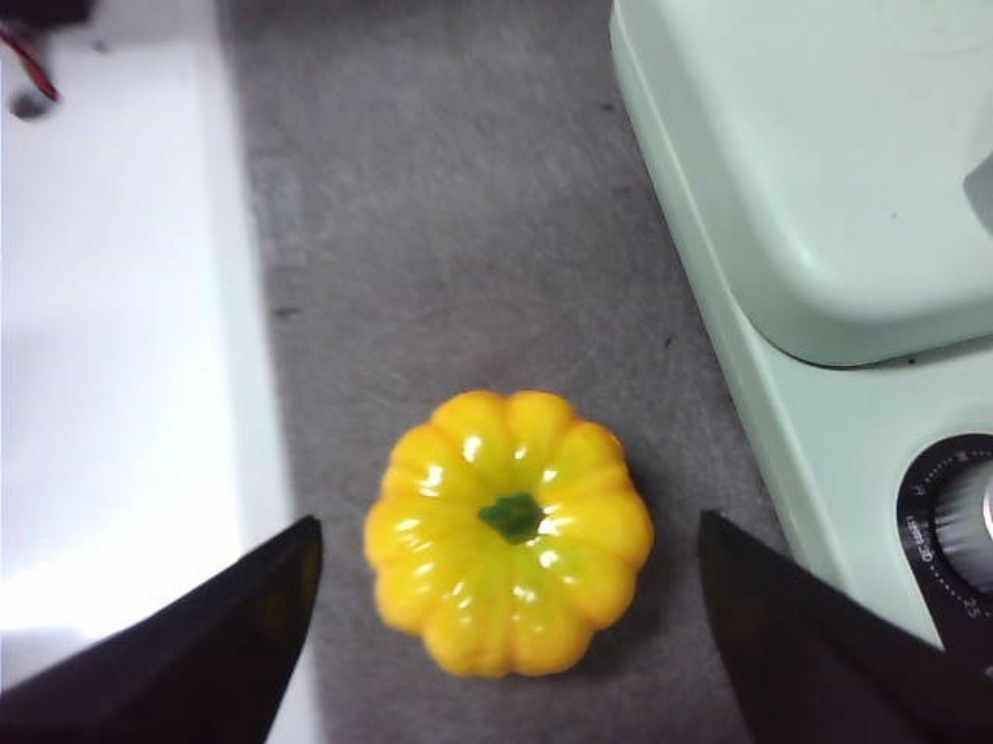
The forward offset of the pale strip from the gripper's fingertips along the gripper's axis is 0.129 meters.
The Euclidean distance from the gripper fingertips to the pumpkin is 0.060 meters.
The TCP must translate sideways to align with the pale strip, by 0.138 meters left.
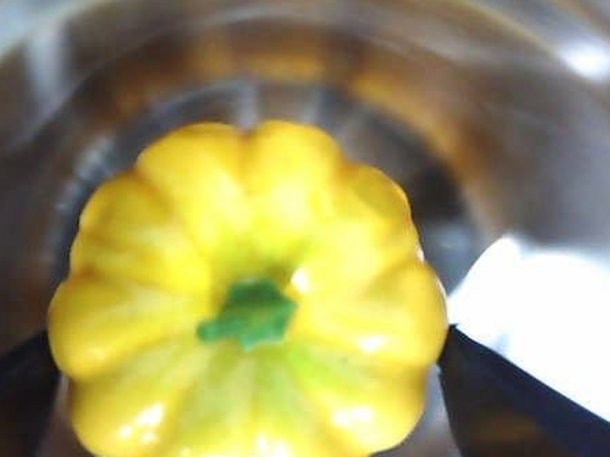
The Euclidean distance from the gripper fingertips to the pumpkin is 0.028 meters.
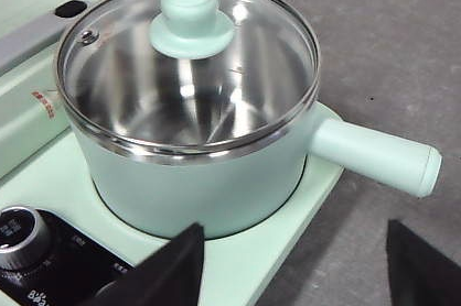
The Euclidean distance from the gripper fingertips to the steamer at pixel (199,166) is 0.147 meters.
